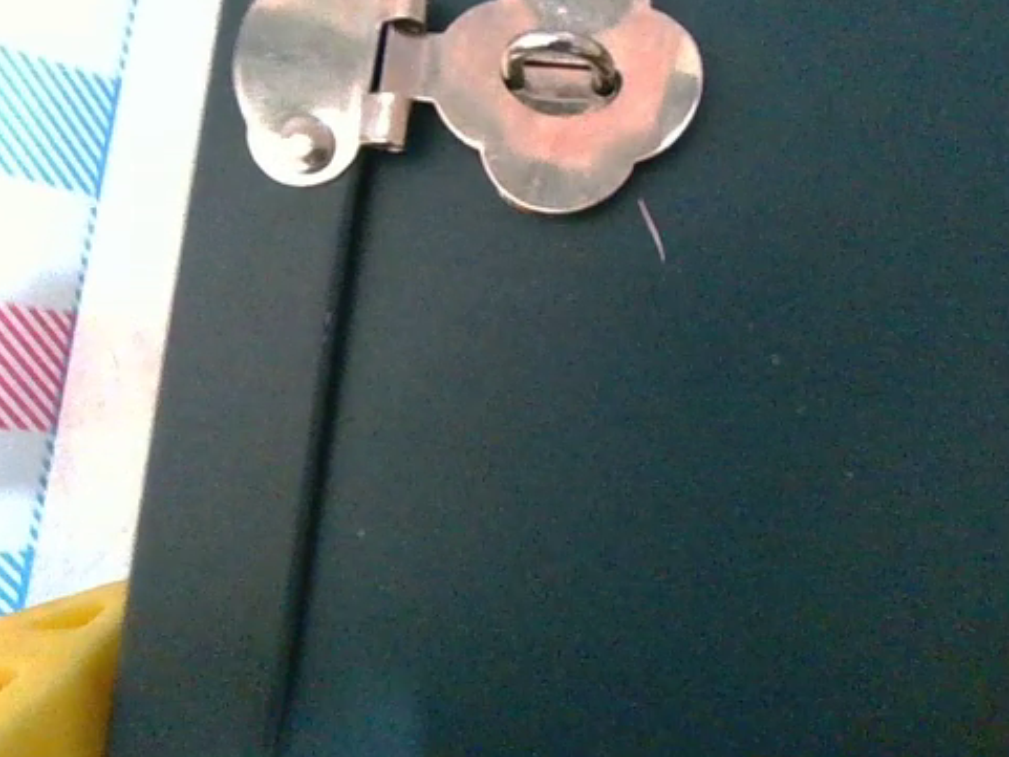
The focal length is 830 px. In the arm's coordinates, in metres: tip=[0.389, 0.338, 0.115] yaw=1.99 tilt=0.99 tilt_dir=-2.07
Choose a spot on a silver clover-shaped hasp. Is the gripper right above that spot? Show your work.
Silver clover-shaped hasp: at (491, 78)
Spot straight below the gripper: (536, 611)
Gap right in the picture ≈ 0.019 m (measured parallel to the ground, though from here the point appears left of the landing spot)
Gap up in the picture ≈ 0.050 m
Picture right, in the arm's axes = (cos(yaw), sin(yaw)) = (cos(1.99), sin(1.99)) = (-0.407, 0.913)
Picture up, in the arm's axes = (-sin(yaw), cos(yaw)) = (-0.913, -0.407)
Move = gap right · picture right + gap up · picture up = 0.019 · (-0.407, 0.913) + 0.050 · (-0.913, -0.407) = (-0.053, -0.003) m
Goal = tip + move = (0.389, 0.338) + (-0.053, -0.003) = (0.336, 0.335) m
Length of the move = √((-0.053)² + (-0.003)²) = 0.053 m
Lined up (within 0.02 m)? 0.053 ≥ 0.02, so no
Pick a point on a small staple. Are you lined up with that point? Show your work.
Small staple: at (561, 63)
Spot straight below the gripper: (536, 611)
Gap right in the picture ≈ 0.023 m
Gap up in the picture ≈ 0.051 m
Picture right, in the arm's axes = (cos(yaw), sin(yaw)) = (cos(1.99), sin(1.99)) = (-0.407, 0.913)
Picture up, in the arm's axes = (-sin(yaw), cos(yaw)) = (-0.913, -0.407)
Move = gap right · picture right + gap up · picture up = 0.023 · (-0.407, 0.913) + 0.051 · (-0.913, -0.407) = (-0.056, 0.000) m
Goal = tip + move = (0.389, 0.338) + (-0.056, 0.000) = (0.333, 0.338) m
Length of the move = √((-0.056)² + 0.000²) = 0.056 m
Lined up (within 0.02 m)? 0.056 ≥ 0.02, so no
